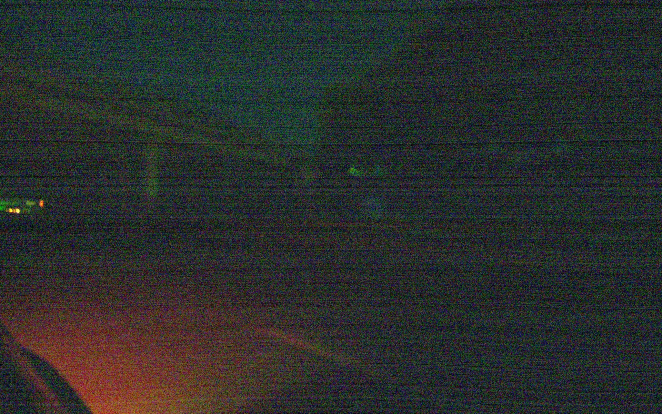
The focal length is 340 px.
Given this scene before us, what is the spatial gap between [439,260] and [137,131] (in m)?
19.1

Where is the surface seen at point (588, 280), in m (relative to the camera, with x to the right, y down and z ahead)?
(4.75, 1.31, 6.22)

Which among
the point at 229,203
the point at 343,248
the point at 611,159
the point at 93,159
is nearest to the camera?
the point at 343,248

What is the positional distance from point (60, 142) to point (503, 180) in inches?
1363

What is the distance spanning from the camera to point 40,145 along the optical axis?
2282 centimetres

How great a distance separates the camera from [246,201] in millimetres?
58681

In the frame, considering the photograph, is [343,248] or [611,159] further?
[611,159]

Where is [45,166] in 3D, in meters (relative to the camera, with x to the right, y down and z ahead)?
(-24.25, -3.29, 29.74)

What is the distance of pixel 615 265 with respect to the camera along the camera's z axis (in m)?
5.36

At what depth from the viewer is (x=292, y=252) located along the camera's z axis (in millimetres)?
10987

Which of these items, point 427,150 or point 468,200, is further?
point 427,150

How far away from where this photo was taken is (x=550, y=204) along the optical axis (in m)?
22.8

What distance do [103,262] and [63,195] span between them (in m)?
38.9

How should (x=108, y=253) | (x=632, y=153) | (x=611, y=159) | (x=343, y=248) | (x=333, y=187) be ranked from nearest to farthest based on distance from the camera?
(x=343, y=248), (x=108, y=253), (x=632, y=153), (x=611, y=159), (x=333, y=187)

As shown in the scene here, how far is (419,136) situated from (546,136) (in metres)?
10.1

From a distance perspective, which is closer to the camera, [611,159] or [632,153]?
[632,153]

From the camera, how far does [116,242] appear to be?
1664 centimetres

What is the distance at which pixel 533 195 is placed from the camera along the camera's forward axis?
24333 millimetres

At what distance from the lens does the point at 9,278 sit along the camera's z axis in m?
7.68

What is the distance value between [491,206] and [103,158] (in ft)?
102

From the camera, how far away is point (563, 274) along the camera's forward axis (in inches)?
253

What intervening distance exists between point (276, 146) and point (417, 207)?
46.1 ft

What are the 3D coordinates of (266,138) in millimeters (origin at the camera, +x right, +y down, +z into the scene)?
(-5575, -6078, 31983)
